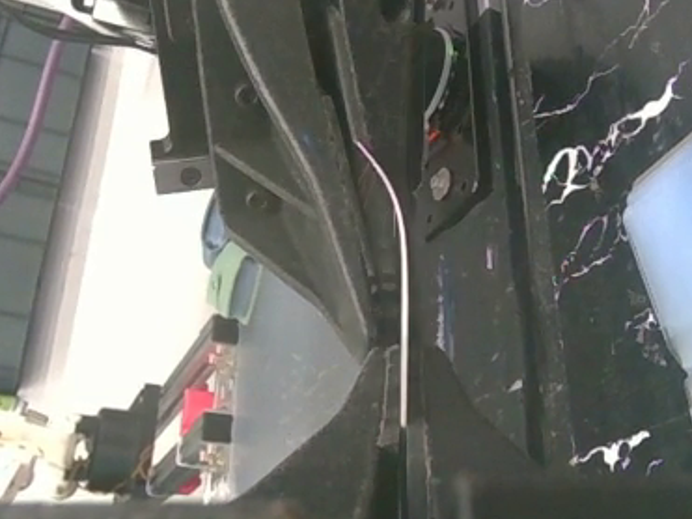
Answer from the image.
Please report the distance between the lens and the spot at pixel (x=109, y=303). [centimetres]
Estimated at 195.8cm.
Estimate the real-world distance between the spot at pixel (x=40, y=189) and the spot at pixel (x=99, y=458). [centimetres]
It comes to 158.3cm.
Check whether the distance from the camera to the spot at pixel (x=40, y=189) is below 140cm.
No
